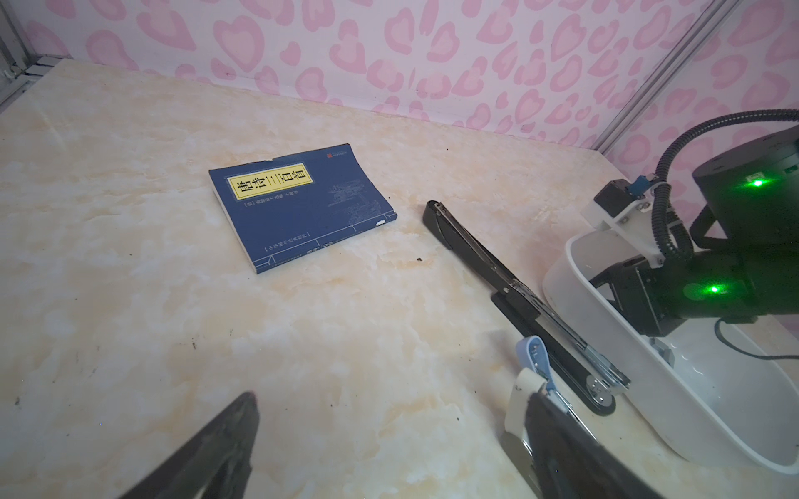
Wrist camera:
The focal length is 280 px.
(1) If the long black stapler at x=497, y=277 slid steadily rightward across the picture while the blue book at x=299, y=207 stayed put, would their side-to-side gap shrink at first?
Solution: no
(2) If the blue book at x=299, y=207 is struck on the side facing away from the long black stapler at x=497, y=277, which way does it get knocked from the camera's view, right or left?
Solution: right
